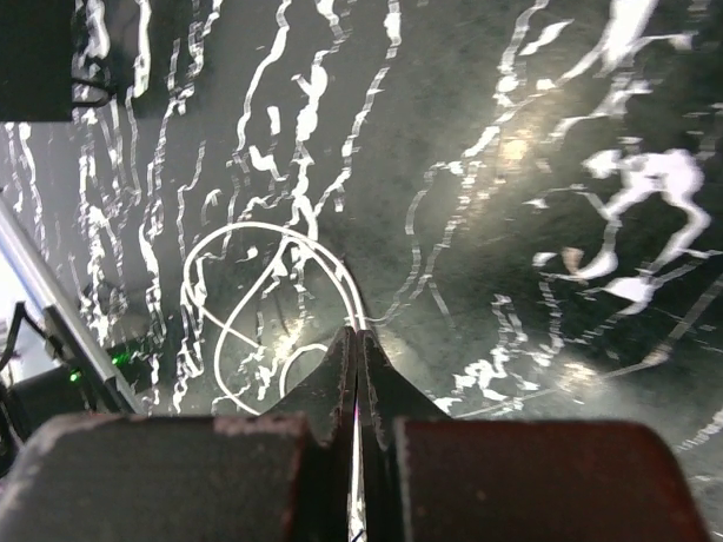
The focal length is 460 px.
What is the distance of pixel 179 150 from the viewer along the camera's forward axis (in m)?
0.249

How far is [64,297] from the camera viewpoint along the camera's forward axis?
0.485 meters

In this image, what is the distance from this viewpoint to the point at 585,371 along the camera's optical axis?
136 mm

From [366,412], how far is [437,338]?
0.092 m

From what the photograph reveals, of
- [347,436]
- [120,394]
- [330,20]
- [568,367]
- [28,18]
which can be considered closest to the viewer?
[347,436]

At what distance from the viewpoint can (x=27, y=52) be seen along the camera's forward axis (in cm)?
23.8

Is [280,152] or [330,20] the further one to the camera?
[280,152]

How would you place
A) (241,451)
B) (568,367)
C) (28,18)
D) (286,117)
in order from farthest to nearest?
(28,18) → (286,117) → (568,367) → (241,451)

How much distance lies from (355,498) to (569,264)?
87mm

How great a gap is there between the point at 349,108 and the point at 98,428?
0.494 feet

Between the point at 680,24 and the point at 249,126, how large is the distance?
15.9 centimetres

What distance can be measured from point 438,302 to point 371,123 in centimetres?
6.7

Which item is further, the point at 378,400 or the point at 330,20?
the point at 330,20

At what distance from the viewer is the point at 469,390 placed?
16.6 cm

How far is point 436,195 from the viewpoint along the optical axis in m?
0.153

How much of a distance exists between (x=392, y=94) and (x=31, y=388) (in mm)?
470

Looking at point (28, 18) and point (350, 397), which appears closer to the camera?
point (350, 397)

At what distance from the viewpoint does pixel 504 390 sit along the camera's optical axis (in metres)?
0.156

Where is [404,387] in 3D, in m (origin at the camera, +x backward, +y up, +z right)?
(-0.094, -0.024, 0.009)

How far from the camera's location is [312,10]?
0.165m

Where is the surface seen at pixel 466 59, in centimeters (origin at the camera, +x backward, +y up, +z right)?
(-13.4, 6.1, 3.1)

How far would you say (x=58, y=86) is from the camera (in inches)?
10.19

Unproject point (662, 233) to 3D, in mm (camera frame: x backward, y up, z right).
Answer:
(-113, 9, 75)
